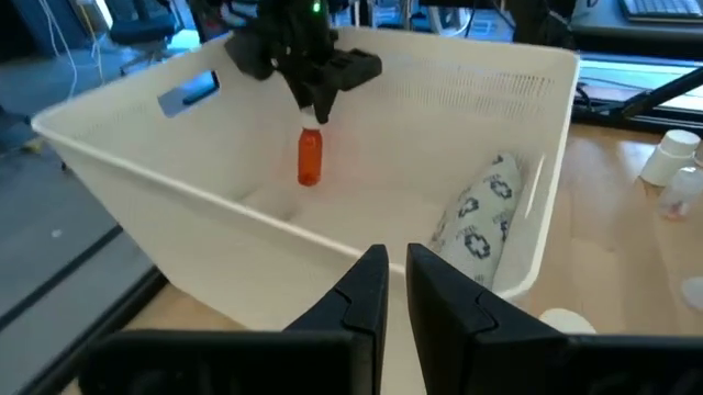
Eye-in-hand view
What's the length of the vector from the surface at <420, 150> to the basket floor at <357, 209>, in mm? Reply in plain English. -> Straight-line distance, the surface at <420, 150> to the basket floor at <357, 209>: 112 millimeters.
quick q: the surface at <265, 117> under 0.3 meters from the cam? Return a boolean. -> False
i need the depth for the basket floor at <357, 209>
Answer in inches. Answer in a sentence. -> The basket floor at <357, 209> lies at roughly 18.9 inches from the camera.
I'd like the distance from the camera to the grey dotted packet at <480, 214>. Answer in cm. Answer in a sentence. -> The estimated depth of the grey dotted packet at <480, 214> from the camera is 32.4 centimeters.
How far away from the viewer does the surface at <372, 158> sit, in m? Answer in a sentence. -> The distance from the camera to the surface at <372, 158> is 0.484 meters.
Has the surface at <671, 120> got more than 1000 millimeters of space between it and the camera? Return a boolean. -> False
